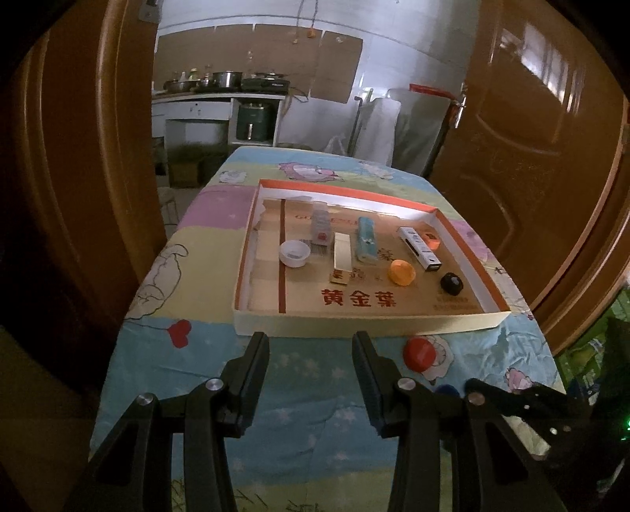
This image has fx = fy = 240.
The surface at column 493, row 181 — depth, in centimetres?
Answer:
Around 63.1 centimetres.
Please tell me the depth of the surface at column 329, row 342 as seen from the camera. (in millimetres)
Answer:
Around 194 millimetres.
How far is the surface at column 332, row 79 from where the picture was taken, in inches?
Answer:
Around 59.7 inches.
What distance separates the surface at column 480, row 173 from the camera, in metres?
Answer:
Around 0.702 metres.
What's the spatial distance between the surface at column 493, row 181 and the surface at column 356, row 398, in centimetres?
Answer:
Around 87.9 centimetres.
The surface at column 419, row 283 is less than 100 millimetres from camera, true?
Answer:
No.
